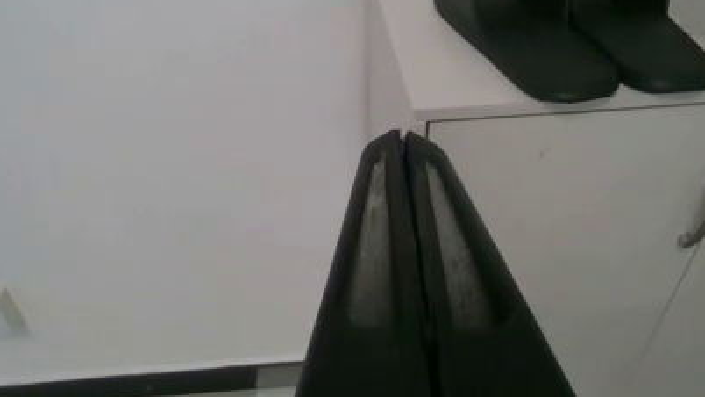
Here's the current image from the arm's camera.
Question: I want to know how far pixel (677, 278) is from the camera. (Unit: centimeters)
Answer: Somewhere near 41.4 centimeters.

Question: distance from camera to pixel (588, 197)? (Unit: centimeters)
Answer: Estimated at 34.4 centimeters.

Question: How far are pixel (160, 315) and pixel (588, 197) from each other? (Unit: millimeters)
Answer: Around 553 millimeters, point to point.

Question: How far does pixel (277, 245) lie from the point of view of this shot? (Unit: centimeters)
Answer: Maybe 65.8 centimeters.

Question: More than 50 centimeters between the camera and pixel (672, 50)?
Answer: No.

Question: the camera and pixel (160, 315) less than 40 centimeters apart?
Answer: No.

